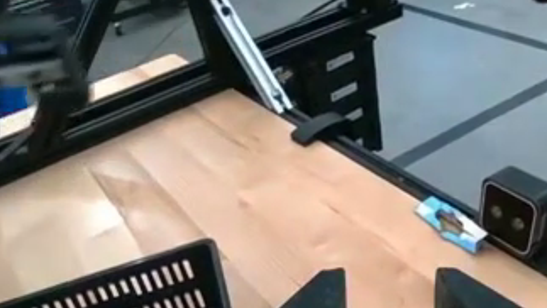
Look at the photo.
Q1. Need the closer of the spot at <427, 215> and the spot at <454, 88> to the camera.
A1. The spot at <427, 215>.

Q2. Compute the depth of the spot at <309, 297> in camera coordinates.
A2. 89mm.

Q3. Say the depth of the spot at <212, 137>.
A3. 601mm.

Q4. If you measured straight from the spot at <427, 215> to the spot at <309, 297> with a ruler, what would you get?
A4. 343mm.

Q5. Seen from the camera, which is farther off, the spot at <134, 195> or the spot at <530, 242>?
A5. The spot at <134, 195>.

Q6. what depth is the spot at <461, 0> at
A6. 3155mm.

